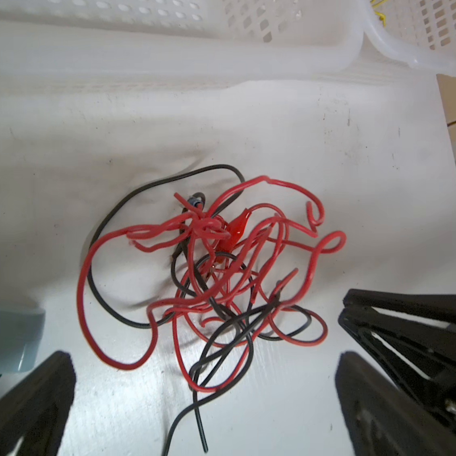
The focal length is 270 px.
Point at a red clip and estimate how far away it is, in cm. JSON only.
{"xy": [237, 225], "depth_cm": 22.3}
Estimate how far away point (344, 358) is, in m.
0.09
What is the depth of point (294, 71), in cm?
14.0
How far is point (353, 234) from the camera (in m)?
0.32
